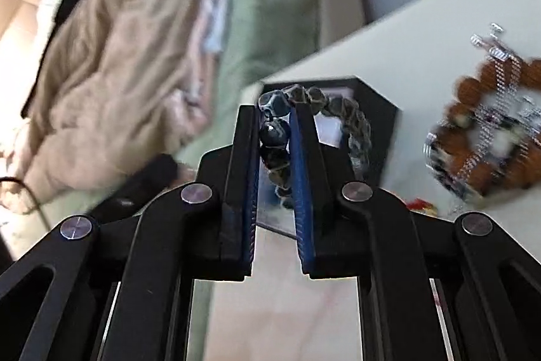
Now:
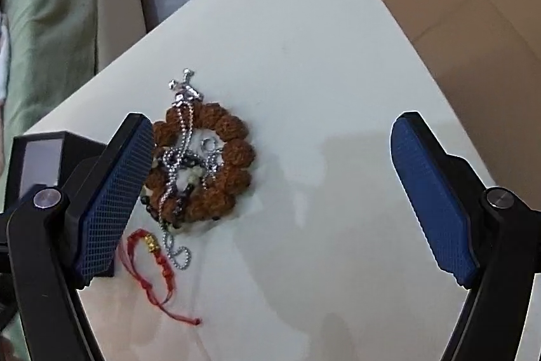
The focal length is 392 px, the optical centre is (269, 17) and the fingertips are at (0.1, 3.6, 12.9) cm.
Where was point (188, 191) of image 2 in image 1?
[513, 152]
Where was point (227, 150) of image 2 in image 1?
out of view
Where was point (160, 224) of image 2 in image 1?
[454, 192]
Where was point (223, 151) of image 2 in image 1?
out of view
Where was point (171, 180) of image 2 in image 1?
[483, 142]
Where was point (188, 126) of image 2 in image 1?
[509, 83]
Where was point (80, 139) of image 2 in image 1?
[368, 89]
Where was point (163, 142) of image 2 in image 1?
[471, 100]
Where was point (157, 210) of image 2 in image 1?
[454, 176]
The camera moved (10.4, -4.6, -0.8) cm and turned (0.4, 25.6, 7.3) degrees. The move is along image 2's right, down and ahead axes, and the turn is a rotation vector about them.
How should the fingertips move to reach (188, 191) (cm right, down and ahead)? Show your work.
Match in image 1: (513, 152)
Lens distortion: too large to triangulate
Depth by eye: about 23.0 cm
Right of the camera: about -5.2 cm
Down from the camera: about 11.1 cm
From the fingertips = (right, down, depth) - fingertips = (-5.2, 11.1, 23.0) - (0.1, 3.6, 12.9) = (-5.3, 7.5, 10.1) cm
If I closed now, would that point be between the fingertips? no
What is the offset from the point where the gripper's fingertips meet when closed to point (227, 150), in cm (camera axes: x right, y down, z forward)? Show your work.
Match in image 1: out of view, so can't triangulate
Depth by eye: about 23.5 cm
Right of the camera: about -2.7 cm
Down from the camera: about 8.4 cm
From the fingertips = (right, down, depth) - fingertips = (-2.7, 8.4, 23.5) - (0.1, 3.6, 12.9) = (-2.8, 4.8, 10.6) cm
If I closed now, would that point be between the fingertips? no
